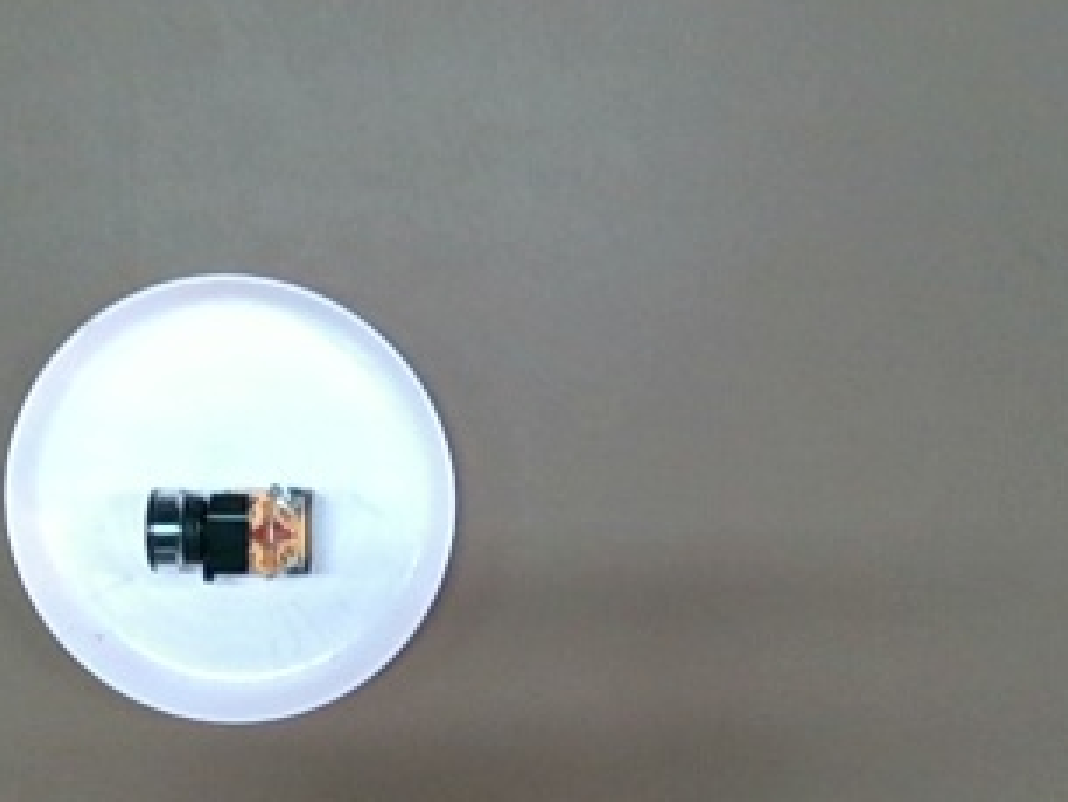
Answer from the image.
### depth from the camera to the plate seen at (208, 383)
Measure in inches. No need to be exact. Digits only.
22

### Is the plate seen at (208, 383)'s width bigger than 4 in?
yes

